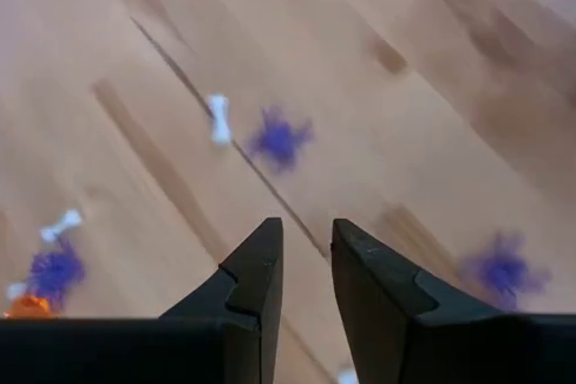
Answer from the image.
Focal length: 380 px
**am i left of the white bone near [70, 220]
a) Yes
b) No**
b)

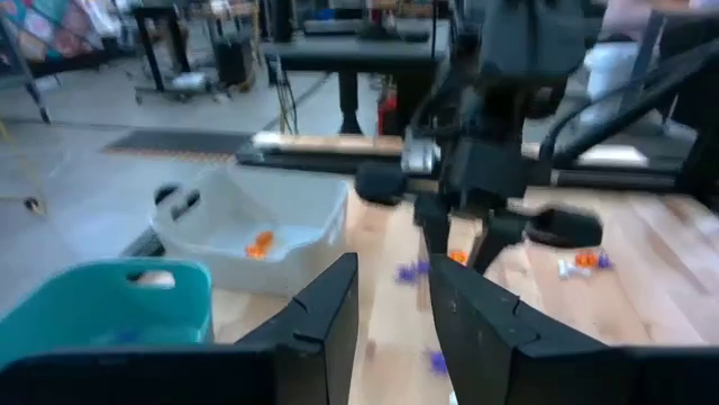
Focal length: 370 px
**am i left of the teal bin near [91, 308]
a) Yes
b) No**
b)

